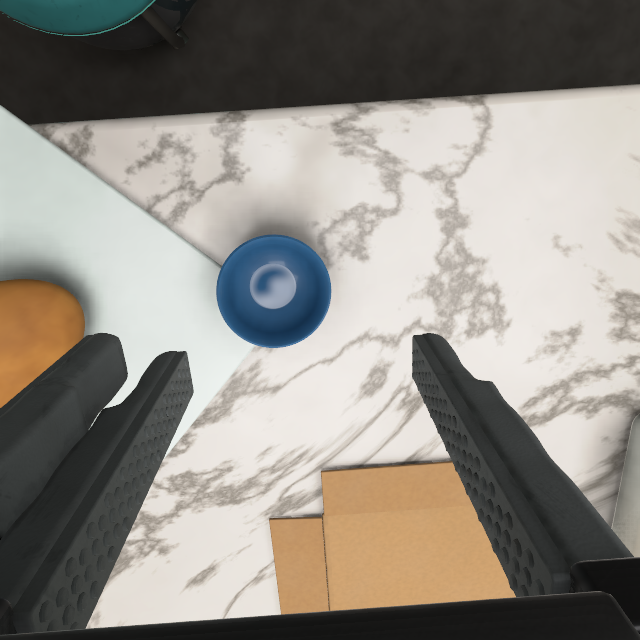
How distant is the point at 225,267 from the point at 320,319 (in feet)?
0.247

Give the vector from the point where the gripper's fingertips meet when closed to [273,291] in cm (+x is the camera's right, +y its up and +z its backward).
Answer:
(-2.9, 3.7, -18.6)

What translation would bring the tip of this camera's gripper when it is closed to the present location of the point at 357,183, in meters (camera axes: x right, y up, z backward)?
(0.034, 0.115, -0.171)

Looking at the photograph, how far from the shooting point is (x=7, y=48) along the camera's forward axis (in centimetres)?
96.6

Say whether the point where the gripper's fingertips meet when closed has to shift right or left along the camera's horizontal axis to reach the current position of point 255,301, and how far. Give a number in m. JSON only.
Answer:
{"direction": "left", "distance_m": 0.042}

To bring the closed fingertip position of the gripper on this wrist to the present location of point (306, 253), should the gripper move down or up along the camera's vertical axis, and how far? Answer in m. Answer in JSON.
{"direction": "up", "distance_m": 0.063}

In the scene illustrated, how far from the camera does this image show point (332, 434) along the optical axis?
1.348 ft

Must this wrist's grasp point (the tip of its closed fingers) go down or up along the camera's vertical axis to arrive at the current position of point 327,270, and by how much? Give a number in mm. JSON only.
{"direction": "up", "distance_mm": 54}

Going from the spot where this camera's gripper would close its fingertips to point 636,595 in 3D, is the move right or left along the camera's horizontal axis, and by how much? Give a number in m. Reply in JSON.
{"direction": "right", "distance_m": 0.051}

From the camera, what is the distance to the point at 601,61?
3.316ft

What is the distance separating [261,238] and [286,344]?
0.251 ft

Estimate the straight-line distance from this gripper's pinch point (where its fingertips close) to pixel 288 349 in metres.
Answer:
0.215

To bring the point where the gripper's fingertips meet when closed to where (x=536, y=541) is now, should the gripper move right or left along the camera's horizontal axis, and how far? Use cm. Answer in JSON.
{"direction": "right", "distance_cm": 4.3}

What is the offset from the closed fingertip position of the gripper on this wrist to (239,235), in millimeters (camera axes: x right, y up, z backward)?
(-54, 79, -181)

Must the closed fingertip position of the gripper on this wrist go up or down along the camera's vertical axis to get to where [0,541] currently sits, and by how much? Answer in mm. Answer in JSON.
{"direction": "down", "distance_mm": 24}

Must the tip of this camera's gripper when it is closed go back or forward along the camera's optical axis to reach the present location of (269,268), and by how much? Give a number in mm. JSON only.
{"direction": "forward", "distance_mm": 182}

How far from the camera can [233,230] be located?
1.139 feet

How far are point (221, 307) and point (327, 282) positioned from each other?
76mm

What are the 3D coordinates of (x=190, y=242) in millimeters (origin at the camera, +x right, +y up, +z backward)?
(-97, 58, -349)

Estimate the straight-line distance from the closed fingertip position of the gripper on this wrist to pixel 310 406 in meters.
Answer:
0.240
